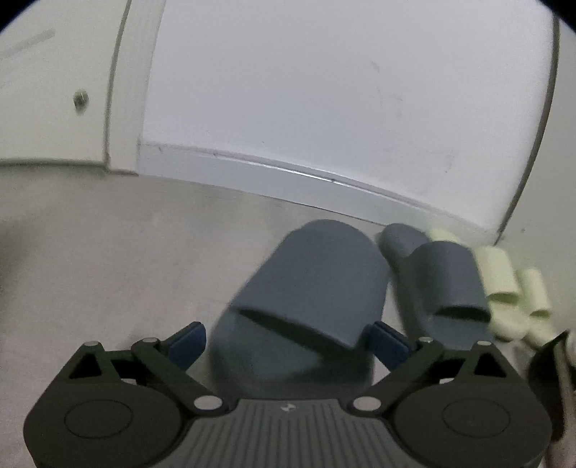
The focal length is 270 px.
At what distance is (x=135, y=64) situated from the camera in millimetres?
356

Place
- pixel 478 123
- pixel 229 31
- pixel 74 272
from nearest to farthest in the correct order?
pixel 74 272 < pixel 229 31 < pixel 478 123

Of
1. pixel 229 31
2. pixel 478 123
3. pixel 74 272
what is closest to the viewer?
pixel 74 272

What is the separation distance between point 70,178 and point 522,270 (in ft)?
3.007

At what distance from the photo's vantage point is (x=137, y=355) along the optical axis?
2.90 inches

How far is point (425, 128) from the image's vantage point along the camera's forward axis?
44.8 centimetres

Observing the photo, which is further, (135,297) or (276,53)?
(276,53)

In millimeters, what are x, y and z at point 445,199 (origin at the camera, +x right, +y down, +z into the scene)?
(348, -125, 533)

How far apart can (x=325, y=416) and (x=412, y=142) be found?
544 millimetres

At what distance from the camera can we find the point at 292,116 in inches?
17.57

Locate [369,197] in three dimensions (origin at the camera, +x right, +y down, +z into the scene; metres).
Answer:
(0.157, -0.117, 0.521)

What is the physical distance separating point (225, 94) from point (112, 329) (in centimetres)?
42.8

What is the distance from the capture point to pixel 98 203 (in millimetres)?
331

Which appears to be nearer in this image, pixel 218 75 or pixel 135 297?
pixel 135 297

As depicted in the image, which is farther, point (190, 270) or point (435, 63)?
point (435, 63)

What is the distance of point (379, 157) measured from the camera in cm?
48.8

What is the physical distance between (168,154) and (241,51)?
24.5 centimetres

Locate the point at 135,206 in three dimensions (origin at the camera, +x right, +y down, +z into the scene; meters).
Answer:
(-0.238, -0.074, 0.353)

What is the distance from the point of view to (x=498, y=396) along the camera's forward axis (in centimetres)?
4.6

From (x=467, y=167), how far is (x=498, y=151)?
105mm

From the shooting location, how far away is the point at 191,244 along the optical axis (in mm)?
311

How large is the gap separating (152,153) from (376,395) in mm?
563

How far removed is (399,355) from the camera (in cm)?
10.0
